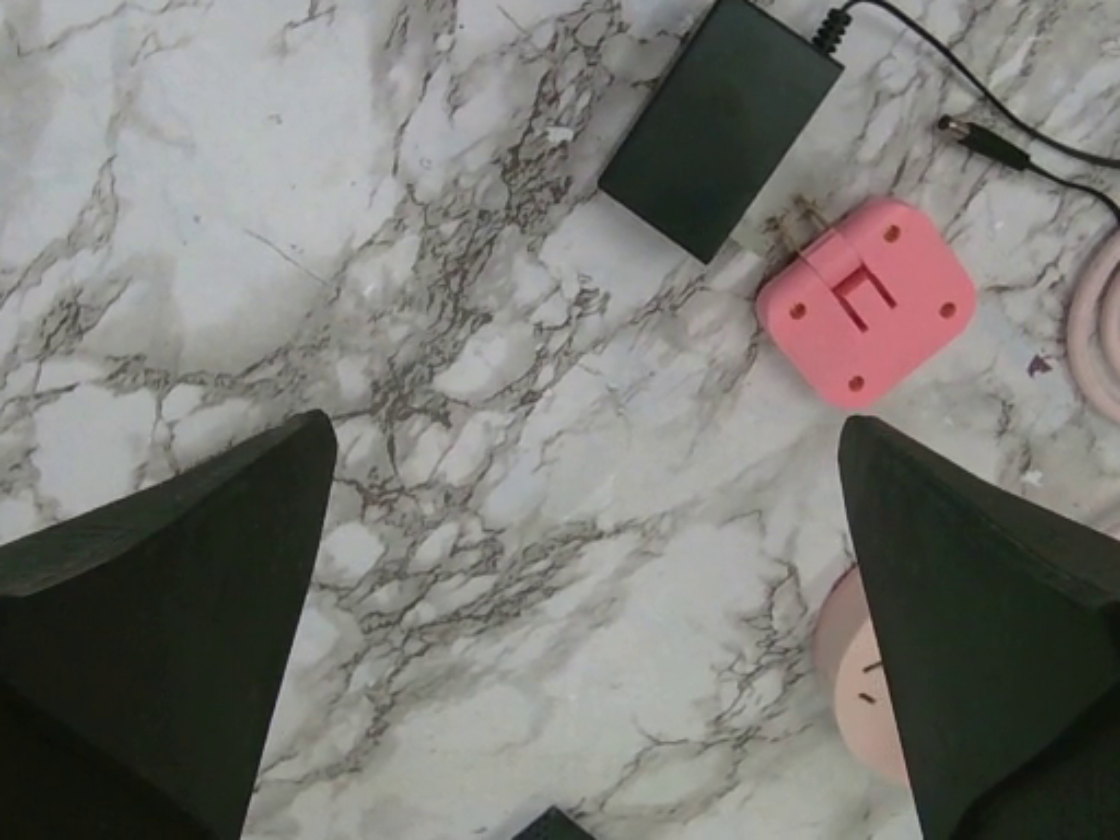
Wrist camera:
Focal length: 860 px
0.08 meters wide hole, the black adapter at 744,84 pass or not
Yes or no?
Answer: yes
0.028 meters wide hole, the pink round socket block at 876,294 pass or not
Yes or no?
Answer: no
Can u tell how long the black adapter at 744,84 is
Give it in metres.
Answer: 0.071 meters
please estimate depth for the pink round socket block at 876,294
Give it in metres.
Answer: 0.290 meters
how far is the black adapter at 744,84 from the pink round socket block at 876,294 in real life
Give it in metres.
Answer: 0.085 meters
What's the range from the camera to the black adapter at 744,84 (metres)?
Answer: 0.257 meters
